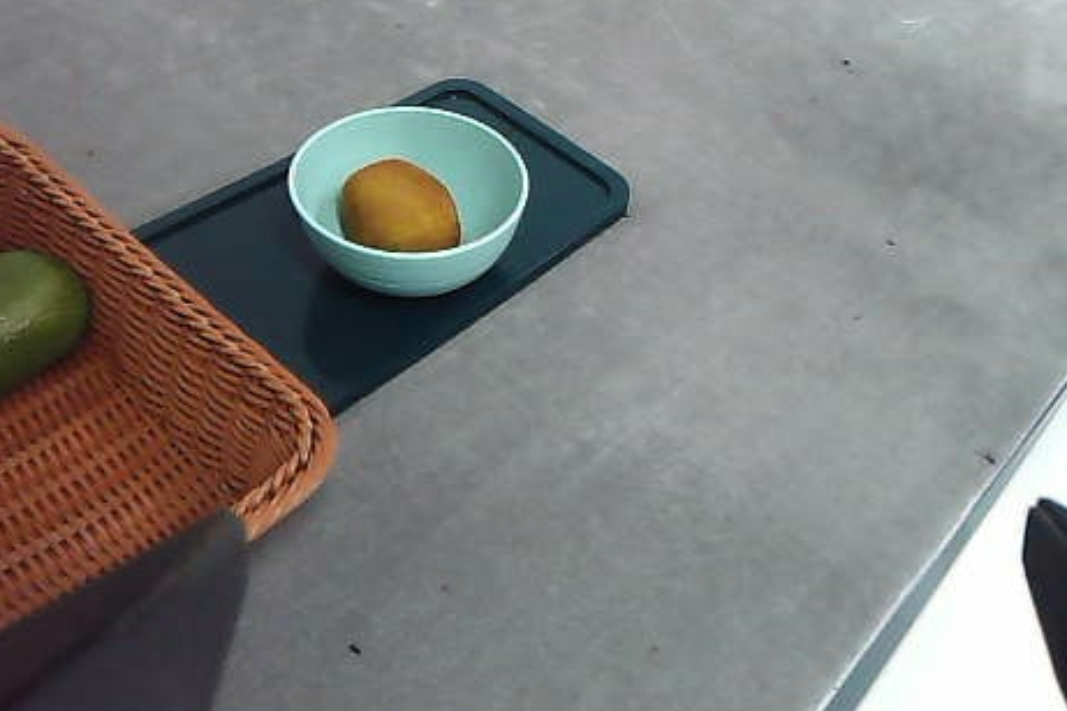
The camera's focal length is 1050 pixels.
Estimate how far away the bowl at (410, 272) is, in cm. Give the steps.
Real span ≈ 11.8 cm
Edge pixels: (292, 201), (526, 201)
Apparent span = 526 − 292 = 234 px
Depth = focal length × real span / apparent span = 1050 × 11.8 / 234 = 52.9 cm
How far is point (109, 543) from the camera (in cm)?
43.2
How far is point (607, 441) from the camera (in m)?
0.51
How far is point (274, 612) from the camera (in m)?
0.43
